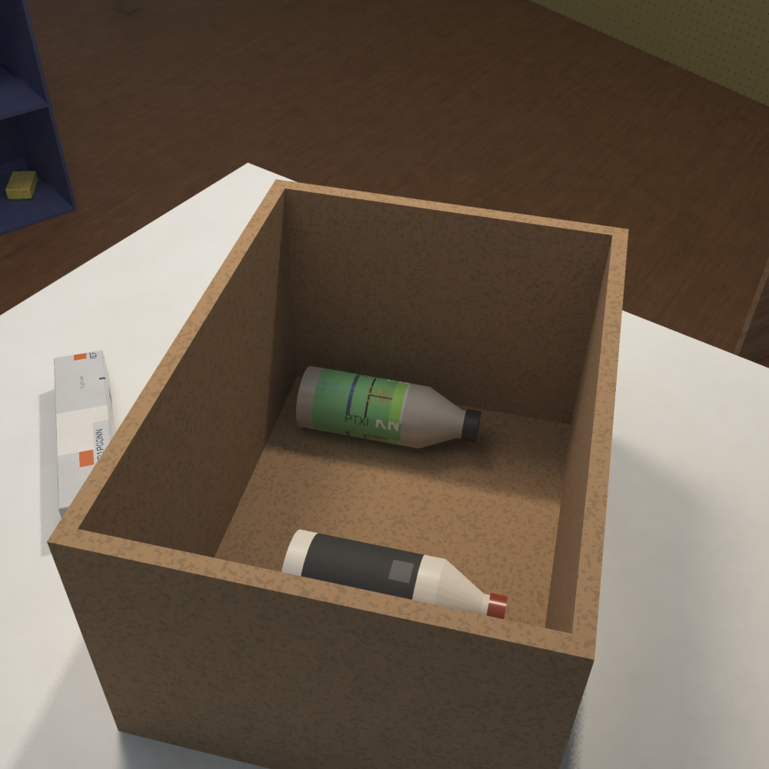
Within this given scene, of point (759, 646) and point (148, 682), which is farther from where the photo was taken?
point (759, 646)

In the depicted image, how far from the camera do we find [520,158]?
2.880 meters

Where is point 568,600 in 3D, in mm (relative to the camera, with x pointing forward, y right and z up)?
(532, 106, -125)

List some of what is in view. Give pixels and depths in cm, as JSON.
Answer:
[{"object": "bottle", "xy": [381, 410], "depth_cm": 82.8}]

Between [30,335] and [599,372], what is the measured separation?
63.2 cm

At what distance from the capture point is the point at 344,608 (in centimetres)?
48.4

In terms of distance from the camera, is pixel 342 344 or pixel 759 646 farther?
pixel 342 344

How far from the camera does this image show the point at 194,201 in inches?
46.23

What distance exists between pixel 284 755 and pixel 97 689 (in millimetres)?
160

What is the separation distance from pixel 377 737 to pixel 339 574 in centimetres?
13.8

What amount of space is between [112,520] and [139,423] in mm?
62

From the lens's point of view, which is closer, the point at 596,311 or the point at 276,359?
the point at 596,311

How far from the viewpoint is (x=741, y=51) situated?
3.167 meters

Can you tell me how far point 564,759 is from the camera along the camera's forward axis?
65.0 cm

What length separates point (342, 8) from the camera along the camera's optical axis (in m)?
3.745

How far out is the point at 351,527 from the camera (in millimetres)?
793

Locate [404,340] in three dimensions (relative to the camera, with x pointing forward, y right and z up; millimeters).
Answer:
(866, 19, 42)

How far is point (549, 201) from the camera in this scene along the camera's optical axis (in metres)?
2.695
